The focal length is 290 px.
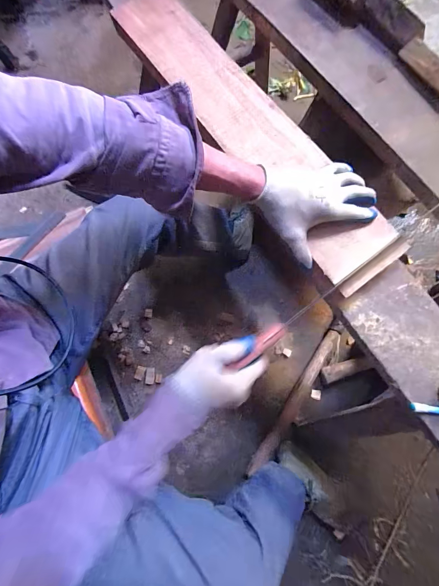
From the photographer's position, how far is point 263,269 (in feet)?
3.057

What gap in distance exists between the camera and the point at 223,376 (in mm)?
362

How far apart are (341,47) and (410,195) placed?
1.052 feet

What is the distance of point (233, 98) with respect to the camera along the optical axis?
19.08 inches

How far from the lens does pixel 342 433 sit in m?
0.802

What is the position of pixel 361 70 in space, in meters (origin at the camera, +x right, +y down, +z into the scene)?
(0.270, -0.426, 0.538)

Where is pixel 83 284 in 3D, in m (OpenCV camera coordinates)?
(-0.243, -0.017, 0.513)

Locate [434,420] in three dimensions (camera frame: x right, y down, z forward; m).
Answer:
(0.297, 0.175, 0.419)

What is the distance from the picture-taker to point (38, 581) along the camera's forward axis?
0.940ft

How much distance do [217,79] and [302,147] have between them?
202 millimetres

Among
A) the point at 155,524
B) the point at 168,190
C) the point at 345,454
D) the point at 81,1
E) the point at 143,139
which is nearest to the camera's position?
the point at 143,139

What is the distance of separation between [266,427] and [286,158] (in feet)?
2.329

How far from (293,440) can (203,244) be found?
58.3 centimetres

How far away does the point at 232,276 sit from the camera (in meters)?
0.941

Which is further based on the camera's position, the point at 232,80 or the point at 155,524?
the point at 232,80

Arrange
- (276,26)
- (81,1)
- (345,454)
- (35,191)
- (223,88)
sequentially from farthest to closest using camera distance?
(81,1)
(35,191)
(345,454)
(276,26)
(223,88)

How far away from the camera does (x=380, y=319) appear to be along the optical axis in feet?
1.464

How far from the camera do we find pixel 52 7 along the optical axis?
1142 millimetres

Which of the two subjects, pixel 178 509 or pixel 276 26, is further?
pixel 276 26

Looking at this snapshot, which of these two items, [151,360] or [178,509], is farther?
[151,360]

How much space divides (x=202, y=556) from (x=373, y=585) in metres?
0.670

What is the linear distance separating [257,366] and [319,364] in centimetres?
54.4

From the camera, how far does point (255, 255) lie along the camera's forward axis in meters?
0.937
